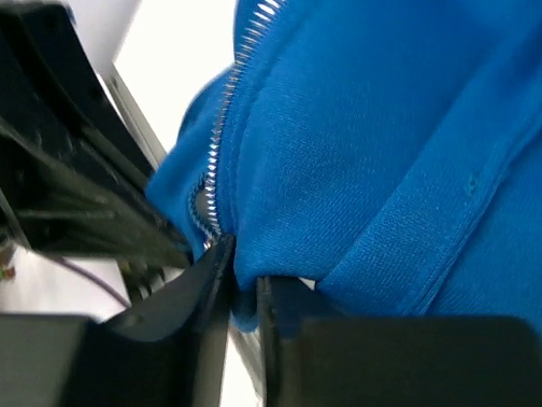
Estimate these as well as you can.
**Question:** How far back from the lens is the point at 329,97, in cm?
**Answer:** I'd estimate 11.4 cm.

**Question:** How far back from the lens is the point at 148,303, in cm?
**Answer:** I'd estimate 8.5 cm.

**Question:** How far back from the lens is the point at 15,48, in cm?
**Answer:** I'd estimate 16.6 cm.

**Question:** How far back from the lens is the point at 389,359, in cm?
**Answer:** I'd estimate 3.2 cm.

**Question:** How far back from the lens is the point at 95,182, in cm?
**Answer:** I'd estimate 16.5 cm.

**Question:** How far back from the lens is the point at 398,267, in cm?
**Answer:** I'd estimate 10.3 cm.

